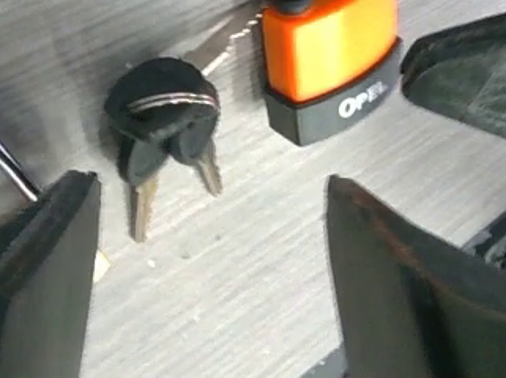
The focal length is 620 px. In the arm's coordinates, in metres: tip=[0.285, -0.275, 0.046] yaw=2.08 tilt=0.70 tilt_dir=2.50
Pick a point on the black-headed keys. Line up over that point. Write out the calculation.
Black-headed keys: at (166, 114)
Spot straight below the gripper: (174, 151)
Gap right in the image ~ -0.007 m
Gap up in the image ~ 0.019 m
Image right, in the arm's axes = (cos(yaw), sin(yaw)) = (cos(2.08), sin(2.08)) = (-0.487, 0.873)
Image up, in the arm's axes = (-sin(yaw), cos(yaw)) = (-0.873, -0.487)
Move = gap right * image right + gap up * image up = -0.007 * (-0.487, 0.873) + 0.019 * (-0.873, -0.487) = (-0.013, -0.015) m
Goal = tip + move = (0.285, -0.275) + (-0.013, -0.015) = (0.272, -0.290) m
Distance to move = sqrt((-0.013)**2 + (-0.015)**2) = 0.01985 m
Already lined up (within 0.02 m)? 0.01985 < 0.02, so yes
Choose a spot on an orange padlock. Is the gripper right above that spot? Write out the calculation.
Orange padlock: at (330, 54)
Spot straight below the gripper: (174, 151)
Gap right in the image ~ 0.046 m
Gap up in the image ~ 0.017 m
Image right, in the arm's axes = (cos(yaw), sin(yaw)) = (cos(2.08), sin(2.08)) = (-0.487, 0.873)
Image up, in the arm's axes = (-sin(yaw), cos(yaw)) = (-0.873, -0.487)
Move = gap right * image right + gap up * image up = 0.046 * (-0.487, 0.873) + 0.017 * (-0.873, -0.487) = (-0.037, 0.032) m
Goal = tip + move = (0.285, -0.275) + (-0.037, 0.032) = (0.248, -0.243) m
Distance to move = sqrt((-0.037)**2 + 0.032**2) = 0.049 m
Lined up (within 0.02 m)? 0.049 >= 0.02, so no
